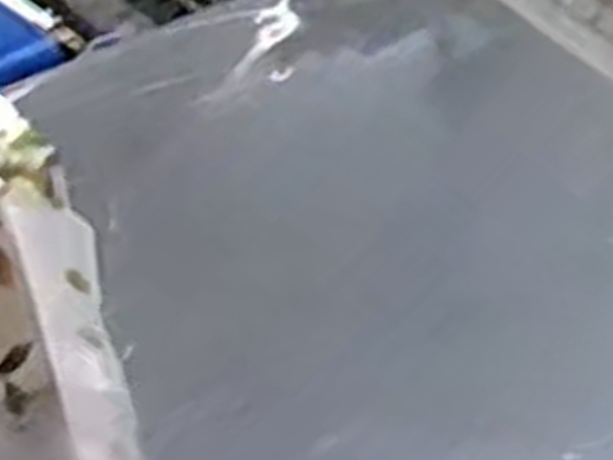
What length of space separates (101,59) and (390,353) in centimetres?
41.3

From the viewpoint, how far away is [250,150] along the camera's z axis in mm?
1013

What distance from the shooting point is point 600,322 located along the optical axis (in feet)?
2.900

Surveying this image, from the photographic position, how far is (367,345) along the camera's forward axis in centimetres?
87.6

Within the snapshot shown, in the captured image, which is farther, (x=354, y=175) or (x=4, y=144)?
(x=354, y=175)

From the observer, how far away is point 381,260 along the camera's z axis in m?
0.936

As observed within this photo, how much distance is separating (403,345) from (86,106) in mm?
357

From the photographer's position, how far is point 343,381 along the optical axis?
0.853m

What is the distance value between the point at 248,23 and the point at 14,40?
22.2cm

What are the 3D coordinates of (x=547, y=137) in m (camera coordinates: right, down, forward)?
(0.182, -0.070, 1.009)

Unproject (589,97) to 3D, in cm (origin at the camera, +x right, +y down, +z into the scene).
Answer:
(21.8, -10.2, 102.9)

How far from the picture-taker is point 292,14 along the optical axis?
1129 mm

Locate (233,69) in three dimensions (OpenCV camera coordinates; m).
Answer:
(-0.057, -0.127, 1.078)

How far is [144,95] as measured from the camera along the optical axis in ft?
3.520

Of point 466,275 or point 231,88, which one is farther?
point 231,88

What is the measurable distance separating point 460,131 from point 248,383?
0.919 ft

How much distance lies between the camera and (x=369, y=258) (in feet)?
3.082

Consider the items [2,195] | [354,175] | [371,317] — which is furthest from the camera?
[354,175]

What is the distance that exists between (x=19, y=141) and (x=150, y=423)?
0.655ft

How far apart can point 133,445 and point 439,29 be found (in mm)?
448

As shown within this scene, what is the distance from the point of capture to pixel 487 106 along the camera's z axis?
104.2cm

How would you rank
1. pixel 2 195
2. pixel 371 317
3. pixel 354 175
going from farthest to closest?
1. pixel 354 175
2. pixel 371 317
3. pixel 2 195

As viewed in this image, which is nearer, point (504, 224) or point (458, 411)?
point (458, 411)
